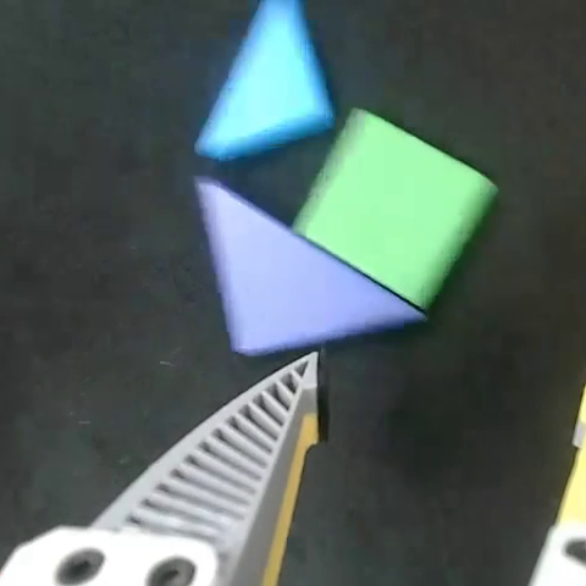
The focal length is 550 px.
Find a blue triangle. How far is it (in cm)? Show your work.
Position in the image: (289, 296)
Endpoints: (245, 353), (313, 245)
Apparent size = √((313 - 245)² + (353 - 245)²) = 128 px
True size ≈ 3.2 cm
Distance from the camera = focal length · true size / apparent size = 550 · 3.2 / 128 = 13.8 cm
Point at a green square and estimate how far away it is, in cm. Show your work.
Position in the image: (393, 206)
Endpoints: (356, 266), (428, 145)
Apparent size = √((428 - 356)² + (266 - 145)²) = 141 px
True size ≈ 3.4 cm
Distance from the camera = focal length · true size / apparent size = 550 · 3.4 / 141 = 13.3 cm
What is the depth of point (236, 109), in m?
0.147
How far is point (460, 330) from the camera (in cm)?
14.0
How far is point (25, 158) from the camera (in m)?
0.168
